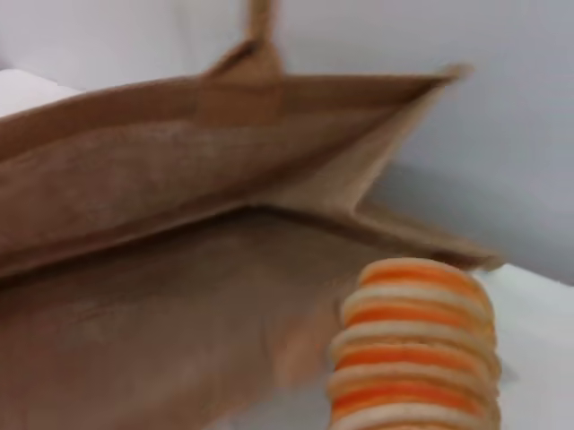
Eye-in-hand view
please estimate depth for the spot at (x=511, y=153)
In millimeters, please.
389mm
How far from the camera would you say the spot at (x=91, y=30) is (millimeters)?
581mm
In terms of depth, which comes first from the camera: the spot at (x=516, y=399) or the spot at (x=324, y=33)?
the spot at (x=516, y=399)
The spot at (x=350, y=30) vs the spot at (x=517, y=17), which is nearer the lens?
the spot at (x=517, y=17)
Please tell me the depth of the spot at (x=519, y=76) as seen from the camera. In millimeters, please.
356mm
